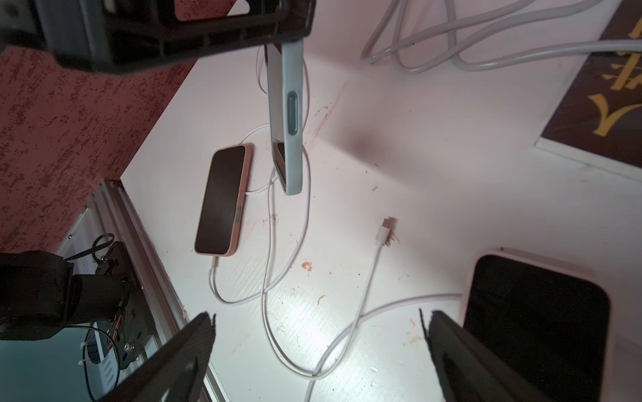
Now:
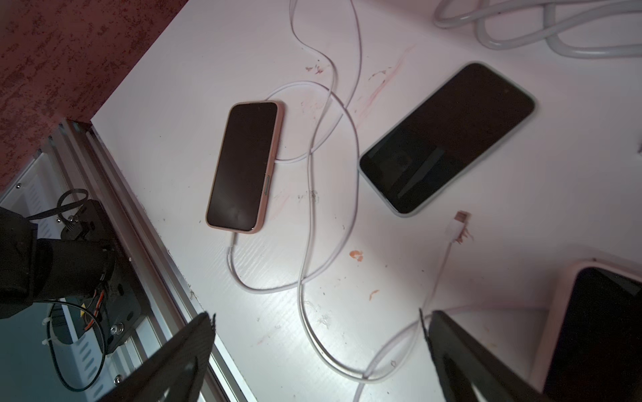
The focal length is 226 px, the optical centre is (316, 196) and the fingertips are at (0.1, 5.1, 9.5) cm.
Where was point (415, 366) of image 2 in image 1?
[353, 363]
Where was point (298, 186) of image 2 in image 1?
[262, 211]
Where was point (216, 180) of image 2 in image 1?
[202, 214]
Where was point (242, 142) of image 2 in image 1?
[220, 181]
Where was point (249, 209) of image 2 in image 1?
[224, 235]
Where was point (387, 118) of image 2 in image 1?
[329, 144]
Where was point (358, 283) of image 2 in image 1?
[309, 290]
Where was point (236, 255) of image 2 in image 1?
[217, 276]
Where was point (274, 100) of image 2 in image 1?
[245, 143]
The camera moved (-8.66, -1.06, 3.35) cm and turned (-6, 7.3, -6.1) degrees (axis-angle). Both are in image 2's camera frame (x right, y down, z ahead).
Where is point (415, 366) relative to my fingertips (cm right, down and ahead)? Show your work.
Match in image 1: (353, 363)
Lens distortion: small
With the camera's turn undone = (353, 363) rotated by (6, -7.3, 6.1) degrees = (307, 329)
Parallax in x = 307 − 415 = -108 px
Pixels from centre = 307 − 316 = -9 px
Depth = (focal length × move right − pixels from centre × move ahead) / parallax = (226 × (-8.66) − (-9) × 3.35) / (-108) = (-1957.16 − (-30.15)) / (-108) = -1927.01 / (-108) = 17.8 cm
Right of the camera ≈ 7.8 cm
Down from the camera ≈ 12.5 cm
From the fingertips = (right, down, depth) − fingertips = (7.8, 12.5, 17.8) − (0.1, 5.1, 9.5) = (7.7, 7.4, 8.3) cm
Would the fingertips close on that exact spot? no
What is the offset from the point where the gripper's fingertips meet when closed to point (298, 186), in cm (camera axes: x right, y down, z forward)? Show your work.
Match in image 1: (262, 211)
Lens distortion: small
With the camera's turn undone = (262, 211) rotated by (6, -7.3, 6.1) degrees = (230, 180)
Parallax in x = 230 − 298 = -68 px
Pixels from centre = 230 − 316 = -86 px
Depth = (focal length × move right − pixels from centre × move ahead) / parallax = (226 × (-8.66) − (-86) × 3.35) / (-68) = (-1957.16 − (-288.1)) / (-68) = -1669.06 / (-68) = 24.5 cm
Right of the camera = (x − centre x) × depth / focal length = (298 − 316) × 24.5 / 226 = -2.0 cm
Down from the camera = (y − centre y) × depth / focal length = (186 − 196) × 24.5 / 226 = -1.1 cm
From the fingertips = (right, down, depth) − fingertips = (-2.0, -1.1, 24.5) − (0.1, 5.1, 9.5) = (-2.1, -6.2, 15.0) cm
Would the fingertips close on that exact spot? no
